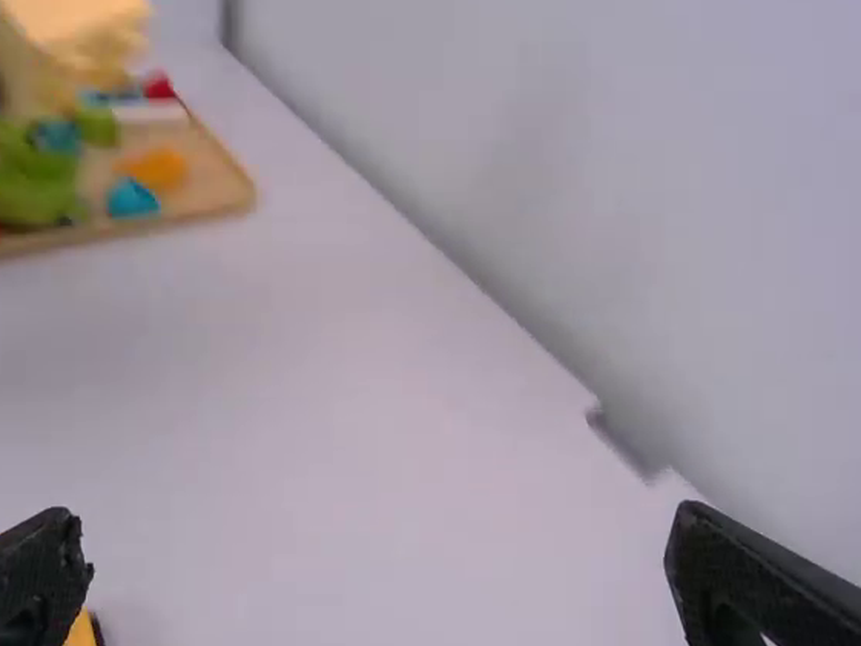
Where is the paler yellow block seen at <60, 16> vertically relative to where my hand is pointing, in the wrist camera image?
75 mm up

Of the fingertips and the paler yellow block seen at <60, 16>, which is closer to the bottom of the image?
the fingertips

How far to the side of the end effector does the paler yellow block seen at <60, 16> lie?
68 mm to the left

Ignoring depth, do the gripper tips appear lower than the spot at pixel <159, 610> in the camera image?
no

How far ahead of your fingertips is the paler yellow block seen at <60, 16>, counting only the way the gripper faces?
~73 mm

